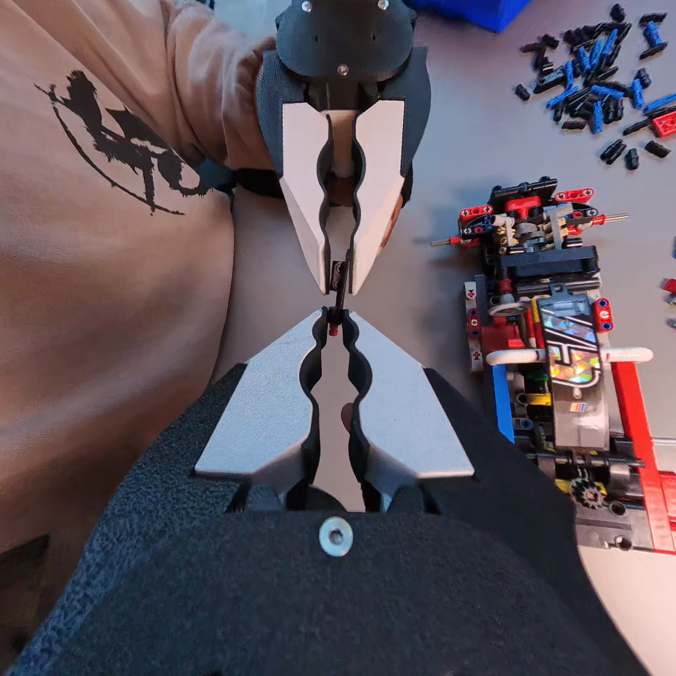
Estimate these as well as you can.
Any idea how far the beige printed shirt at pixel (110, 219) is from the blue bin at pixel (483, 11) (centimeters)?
~38.0 cm
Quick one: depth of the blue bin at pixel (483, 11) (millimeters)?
~266 mm
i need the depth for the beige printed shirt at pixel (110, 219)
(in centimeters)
~21.0 cm
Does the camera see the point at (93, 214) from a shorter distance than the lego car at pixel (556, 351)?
no
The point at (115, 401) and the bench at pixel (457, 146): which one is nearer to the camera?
the point at (115, 401)
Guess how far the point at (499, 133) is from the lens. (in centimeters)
~25.9 cm
